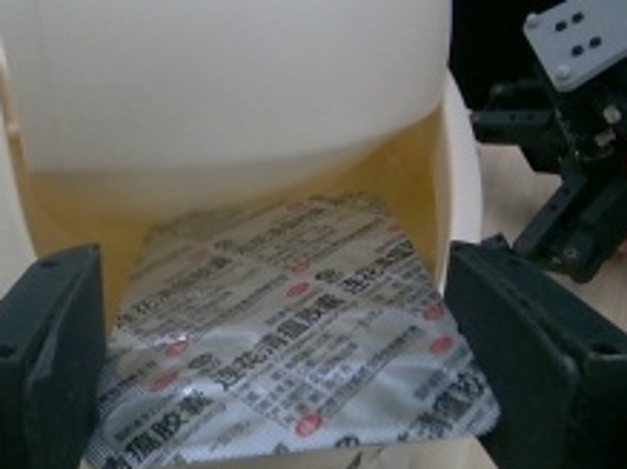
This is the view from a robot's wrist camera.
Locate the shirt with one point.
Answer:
I don't see the shirt anywhere in the frame.
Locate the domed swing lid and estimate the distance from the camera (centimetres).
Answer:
[224, 35], 10 centimetres
